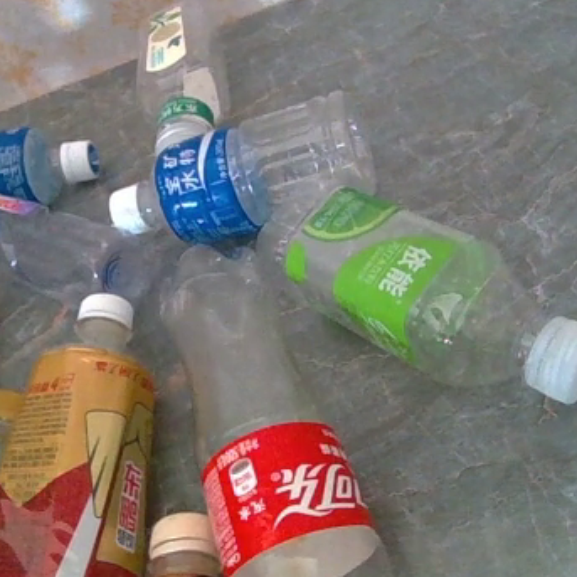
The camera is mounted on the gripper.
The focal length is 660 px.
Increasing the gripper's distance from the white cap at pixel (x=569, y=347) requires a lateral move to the left.
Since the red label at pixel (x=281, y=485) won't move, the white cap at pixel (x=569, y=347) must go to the left in the image to meet it.
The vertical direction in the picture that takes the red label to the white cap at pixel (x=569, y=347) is up.
